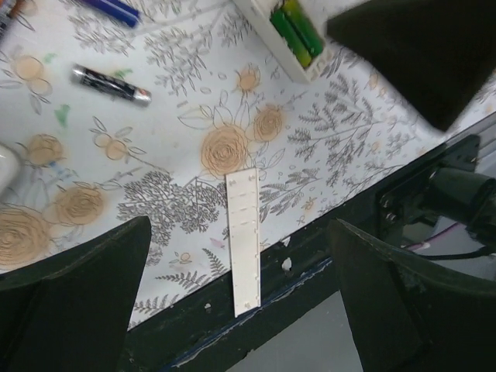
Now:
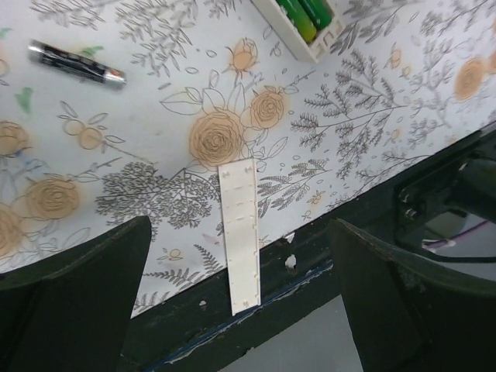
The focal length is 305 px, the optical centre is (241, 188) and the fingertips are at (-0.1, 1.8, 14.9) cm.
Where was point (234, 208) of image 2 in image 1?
[239, 214]
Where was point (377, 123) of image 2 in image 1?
[359, 136]
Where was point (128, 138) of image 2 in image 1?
[149, 149]
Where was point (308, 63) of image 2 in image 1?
[302, 84]
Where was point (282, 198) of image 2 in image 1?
[280, 204]
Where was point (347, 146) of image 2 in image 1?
[335, 156]
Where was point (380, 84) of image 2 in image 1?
[361, 103]
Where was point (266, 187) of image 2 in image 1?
[267, 194]
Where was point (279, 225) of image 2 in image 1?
[277, 230]
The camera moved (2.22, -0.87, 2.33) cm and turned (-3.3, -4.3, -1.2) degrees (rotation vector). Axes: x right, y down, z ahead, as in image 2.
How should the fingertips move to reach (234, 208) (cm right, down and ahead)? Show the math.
In image 1: (239, 214)
Lens distortion: small
With the camera's turn undone = (239, 214) rotated by (3.3, 4.3, 1.2) degrees = (262, 197)
Parallax in x = 262 − 234 = 28 px
Pixels from centre = 262 − 241 = 21 px
Depth = (focal length × move right − pixels from centre × move ahead) / parallax = (305 × 2.22 − 21 × 2.33) / 28 = (677.1 − 48.93) / 28 = 628.17 / 28 = 22.4 cm
Right of the camera = (x − centre x) × depth / focal length = (234 − 241) × 22.4 / 305 = -0.5 cm
Down from the camera = (y − centre y) × depth / focal length = (208 − 188) × 22.4 / 305 = 1.5 cm
From the fingertips = (right, down, depth) − fingertips = (-0.5, 1.5, 22.4) − (-0.1, 1.8, 14.9) = (-0.4, -0.3, 7.5) cm
Between the fingers? no
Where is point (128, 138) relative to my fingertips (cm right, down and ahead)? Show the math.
In image 1: (149, 149)
Lens distortion: small
With the camera's turn undone = (149, 149) rotated by (3.3, 4.3, 1.2) degrees = (174, 130)
Parallax in x = 174 − 128 = 46 px
Pixels from centre = 174 − 241 = -67 px
Depth = (focal length × move right − pixels from centre × move ahead) / parallax = (305 × 2.22 − (-67) × 2.33) / 46 = (677.1 − (-156.11)) / 46 = 833.21 / 46 = 18.1 cm
Right of the camera = (x − centre x) × depth / focal length = (128 − 241) × 18.1 / 305 = -6.7 cm
Down from the camera = (y − centre y) × depth / focal length = (138 − 188) × 18.1 / 305 = -3.0 cm
From the fingertips = (right, down, depth) − fingertips = (-6.7, -3.0, 18.1) − (-0.1, 1.8, 14.9) = (-6.6, -4.8, 3.2) cm
Between the fingers? no
